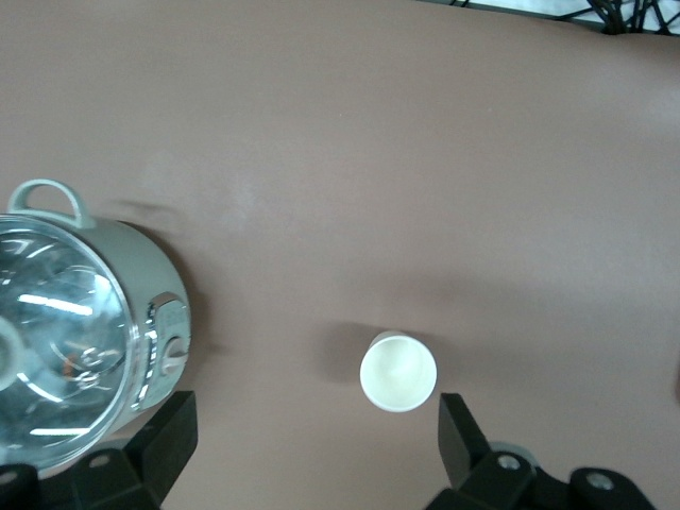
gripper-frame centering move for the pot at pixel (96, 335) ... left: 27 centimeters / down: 5 centimeters
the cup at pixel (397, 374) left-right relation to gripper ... right
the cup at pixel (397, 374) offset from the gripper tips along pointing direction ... 25 centimeters
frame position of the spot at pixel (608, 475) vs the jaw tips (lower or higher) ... lower
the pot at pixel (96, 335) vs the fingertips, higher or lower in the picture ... higher
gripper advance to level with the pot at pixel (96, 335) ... 29 centimeters
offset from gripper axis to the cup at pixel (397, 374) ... right: 7 centimeters / down: 8 centimeters
